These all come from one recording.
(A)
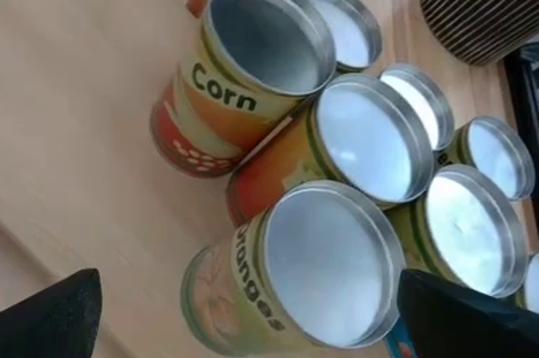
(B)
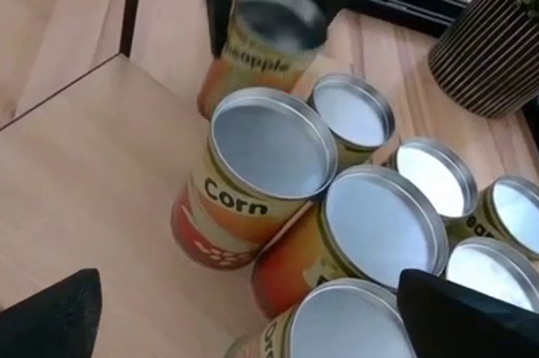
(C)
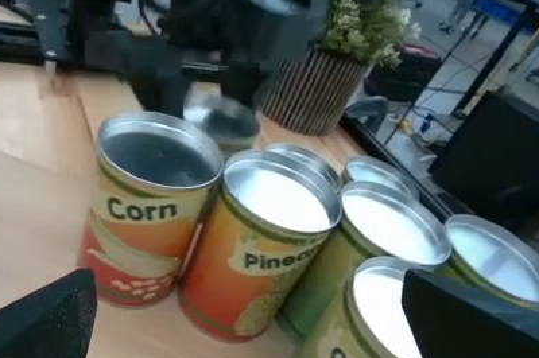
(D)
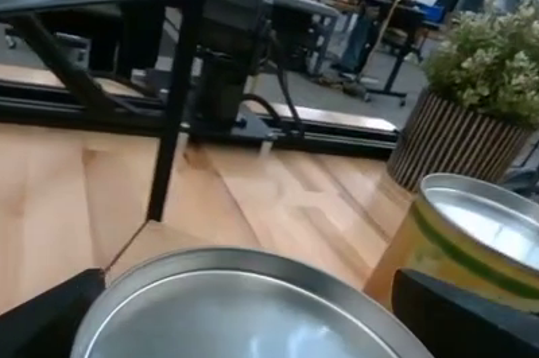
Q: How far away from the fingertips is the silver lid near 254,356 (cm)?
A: 2.2 cm
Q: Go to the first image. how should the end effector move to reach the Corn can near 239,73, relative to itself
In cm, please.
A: left by 0.0 cm, up by 4.4 cm, forward by 10.4 cm
